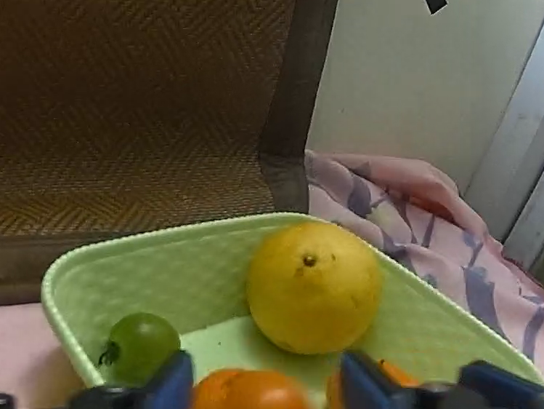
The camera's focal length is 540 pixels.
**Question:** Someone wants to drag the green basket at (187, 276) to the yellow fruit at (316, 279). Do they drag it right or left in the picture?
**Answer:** right

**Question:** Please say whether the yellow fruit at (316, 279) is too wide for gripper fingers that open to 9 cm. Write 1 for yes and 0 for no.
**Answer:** 0

